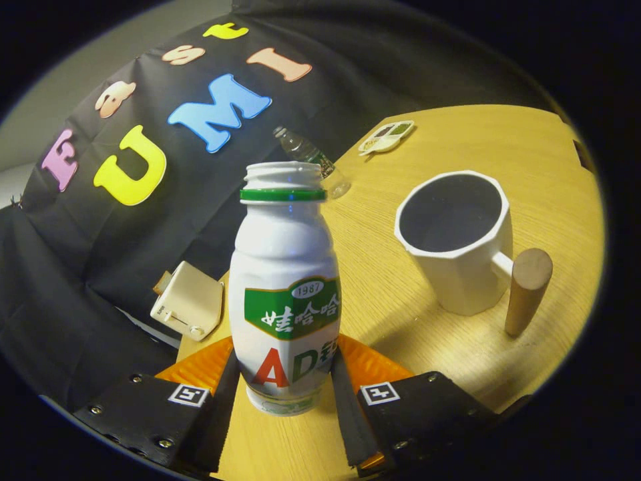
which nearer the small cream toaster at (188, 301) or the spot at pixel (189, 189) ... small cream toaster at (188, 301)
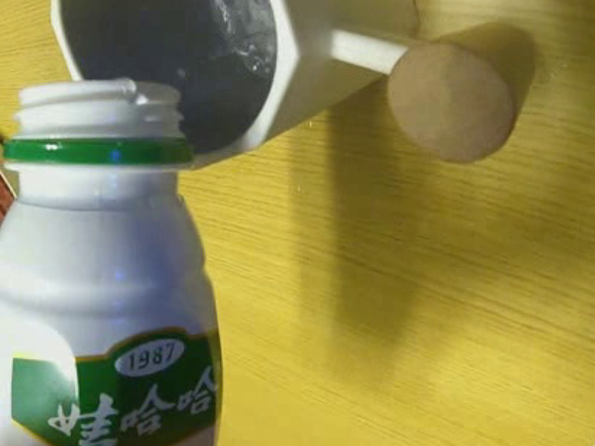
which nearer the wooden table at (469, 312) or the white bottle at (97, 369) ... white bottle
